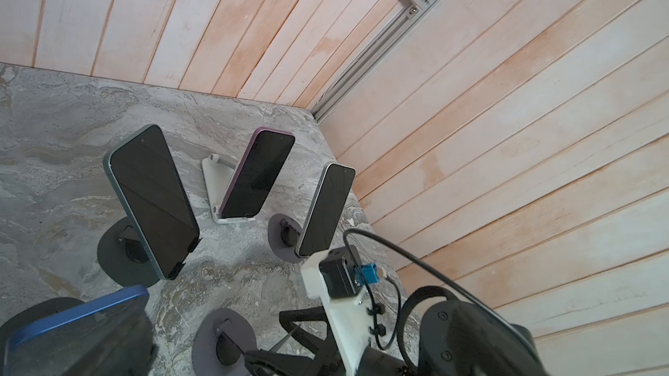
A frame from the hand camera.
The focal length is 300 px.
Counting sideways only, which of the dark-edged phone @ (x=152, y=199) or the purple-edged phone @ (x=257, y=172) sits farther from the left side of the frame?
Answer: the purple-edged phone
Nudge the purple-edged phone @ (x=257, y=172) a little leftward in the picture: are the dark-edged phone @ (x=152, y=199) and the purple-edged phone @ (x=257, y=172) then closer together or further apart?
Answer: closer together
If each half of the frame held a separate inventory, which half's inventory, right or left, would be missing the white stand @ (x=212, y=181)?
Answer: right
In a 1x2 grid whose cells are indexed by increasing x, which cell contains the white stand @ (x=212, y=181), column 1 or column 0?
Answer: column 0
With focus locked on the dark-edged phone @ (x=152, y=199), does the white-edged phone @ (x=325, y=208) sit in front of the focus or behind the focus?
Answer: behind the focus
